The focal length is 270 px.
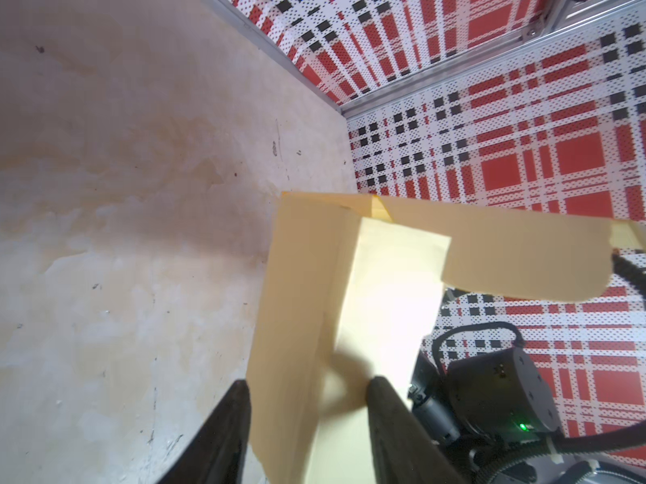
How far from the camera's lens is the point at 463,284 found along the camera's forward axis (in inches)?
4.63

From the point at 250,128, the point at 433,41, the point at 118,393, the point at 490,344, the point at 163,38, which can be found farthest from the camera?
the point at 490,344

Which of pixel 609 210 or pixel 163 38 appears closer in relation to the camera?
pixel 163 38

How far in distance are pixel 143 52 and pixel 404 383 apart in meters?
0.32

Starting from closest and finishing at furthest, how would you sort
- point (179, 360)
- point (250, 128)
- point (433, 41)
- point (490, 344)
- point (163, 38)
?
1. point (179, 360)
2. point (163, 38)
3. point (250, 128)
4. point (433, 41)
5. point (490, 344)

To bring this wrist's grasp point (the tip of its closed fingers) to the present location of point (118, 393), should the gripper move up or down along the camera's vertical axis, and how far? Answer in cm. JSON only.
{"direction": "down", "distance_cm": 5.0}

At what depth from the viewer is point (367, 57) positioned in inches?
23.59

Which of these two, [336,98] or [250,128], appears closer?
[250,128]

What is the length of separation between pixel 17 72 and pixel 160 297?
16.6 centimetres

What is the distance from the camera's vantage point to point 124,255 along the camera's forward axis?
203 millimetres

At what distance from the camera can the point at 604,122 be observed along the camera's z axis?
0.59 meters

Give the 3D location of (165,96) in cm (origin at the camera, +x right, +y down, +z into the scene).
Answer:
(-15.2, -13.1, 25.3)

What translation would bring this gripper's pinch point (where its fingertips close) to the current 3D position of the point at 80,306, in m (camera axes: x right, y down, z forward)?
(-0.156, -0.009, 0.080)

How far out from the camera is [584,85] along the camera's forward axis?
594 mm

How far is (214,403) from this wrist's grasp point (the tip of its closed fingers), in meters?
0.21

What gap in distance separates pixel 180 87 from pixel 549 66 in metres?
0.75

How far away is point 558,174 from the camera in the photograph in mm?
627

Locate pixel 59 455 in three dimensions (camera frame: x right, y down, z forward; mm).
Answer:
(-158, 119, 156)

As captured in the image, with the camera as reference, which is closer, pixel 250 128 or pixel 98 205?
pixel 98 205

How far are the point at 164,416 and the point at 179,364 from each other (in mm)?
36

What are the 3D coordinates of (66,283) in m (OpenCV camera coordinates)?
(-0.167, 0.025, 0.169)

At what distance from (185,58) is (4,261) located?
23.7 cm

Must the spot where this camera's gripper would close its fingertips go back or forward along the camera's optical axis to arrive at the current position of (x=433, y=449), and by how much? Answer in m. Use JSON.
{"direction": "back", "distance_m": 0.030}

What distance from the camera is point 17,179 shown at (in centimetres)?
15.4

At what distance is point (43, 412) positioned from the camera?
15.2cm

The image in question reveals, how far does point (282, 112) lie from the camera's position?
44.3 centimetres

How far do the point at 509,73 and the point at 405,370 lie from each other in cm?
78.1
